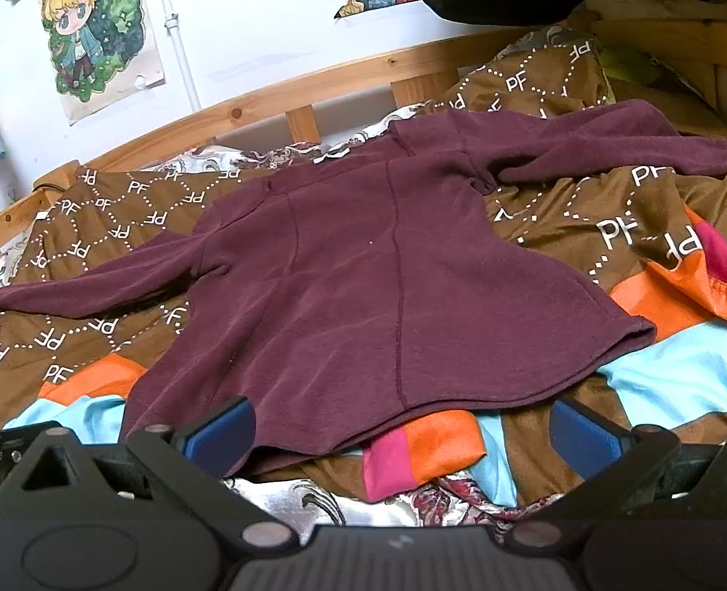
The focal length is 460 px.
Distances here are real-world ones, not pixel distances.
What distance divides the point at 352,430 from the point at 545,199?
0.270m

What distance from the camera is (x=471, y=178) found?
46.2 centimetres

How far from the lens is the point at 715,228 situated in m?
0.227

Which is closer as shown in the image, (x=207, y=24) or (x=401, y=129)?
(x=401, y=129)

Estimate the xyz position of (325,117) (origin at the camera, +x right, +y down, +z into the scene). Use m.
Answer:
(-0.070, -0.307, 0.755)

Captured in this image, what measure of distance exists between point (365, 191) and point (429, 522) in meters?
0.398

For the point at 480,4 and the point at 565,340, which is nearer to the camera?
the point at 565,340

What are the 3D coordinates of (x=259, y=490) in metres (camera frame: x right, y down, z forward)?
(-0.062, 0.113, 0.247)

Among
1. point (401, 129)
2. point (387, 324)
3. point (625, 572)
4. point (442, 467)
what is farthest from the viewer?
point (401, 129)

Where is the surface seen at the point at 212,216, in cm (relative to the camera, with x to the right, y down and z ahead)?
(-20.5, -10.6, 59.6)

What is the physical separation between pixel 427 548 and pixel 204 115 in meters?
0.824

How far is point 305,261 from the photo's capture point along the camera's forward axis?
473 millimetres

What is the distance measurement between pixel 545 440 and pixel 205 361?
0.231 metres

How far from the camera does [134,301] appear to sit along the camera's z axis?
492 mm

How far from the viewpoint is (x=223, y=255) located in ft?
1.711

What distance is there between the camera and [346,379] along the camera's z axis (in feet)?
0.851

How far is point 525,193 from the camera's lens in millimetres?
431

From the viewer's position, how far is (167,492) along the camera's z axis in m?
0.068

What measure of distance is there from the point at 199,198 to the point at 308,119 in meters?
0.232

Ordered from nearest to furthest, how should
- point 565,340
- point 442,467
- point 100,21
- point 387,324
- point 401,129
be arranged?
point 442,467 < point 565,340 < point 387,324 < point 401,129 < point 100,21

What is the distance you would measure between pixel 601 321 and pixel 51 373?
19.50 inches

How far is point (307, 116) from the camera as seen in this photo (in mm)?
744
